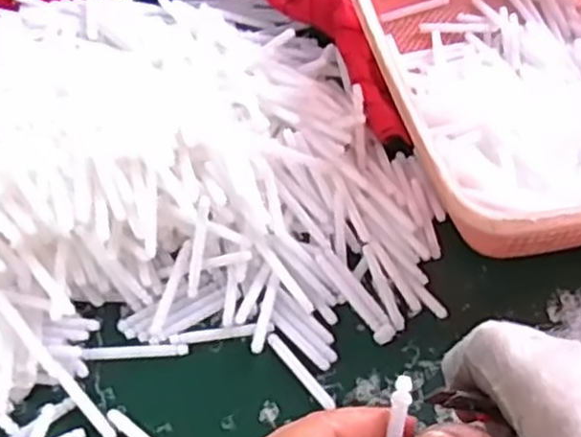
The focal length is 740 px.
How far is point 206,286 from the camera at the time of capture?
18.10 inches

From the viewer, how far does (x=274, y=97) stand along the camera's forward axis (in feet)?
1.683

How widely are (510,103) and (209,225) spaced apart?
0.208 meters

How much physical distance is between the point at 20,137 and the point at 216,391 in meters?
0.198

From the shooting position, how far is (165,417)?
0.415m

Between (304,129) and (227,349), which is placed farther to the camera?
(304,129)

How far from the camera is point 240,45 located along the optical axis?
560 mm

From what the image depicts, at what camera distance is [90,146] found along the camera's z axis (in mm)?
470

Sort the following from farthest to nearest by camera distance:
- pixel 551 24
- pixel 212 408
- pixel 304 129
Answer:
pixel 551 24 → pixel 304 129 → pixel 212 408

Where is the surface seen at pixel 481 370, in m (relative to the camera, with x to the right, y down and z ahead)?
(0.075, 0.060, 0.282)

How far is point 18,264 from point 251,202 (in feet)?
0.429

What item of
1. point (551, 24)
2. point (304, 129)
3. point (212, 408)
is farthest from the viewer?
point (551, 24)

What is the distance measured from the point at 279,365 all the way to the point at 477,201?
0.145m

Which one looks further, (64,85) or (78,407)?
(64,85)

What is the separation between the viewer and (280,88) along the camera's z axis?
0.524 metres

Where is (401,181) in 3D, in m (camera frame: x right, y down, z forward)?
(0.073, -0.024, 0.488)

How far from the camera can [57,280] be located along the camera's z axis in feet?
1.465

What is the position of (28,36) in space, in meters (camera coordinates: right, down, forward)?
(-0.180, -0.125, 0.587)

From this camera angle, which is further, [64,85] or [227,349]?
[64,85]

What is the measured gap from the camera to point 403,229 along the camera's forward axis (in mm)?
463

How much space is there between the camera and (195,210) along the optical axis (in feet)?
1.463

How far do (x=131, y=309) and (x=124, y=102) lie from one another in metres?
0.136

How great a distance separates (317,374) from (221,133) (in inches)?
6.31
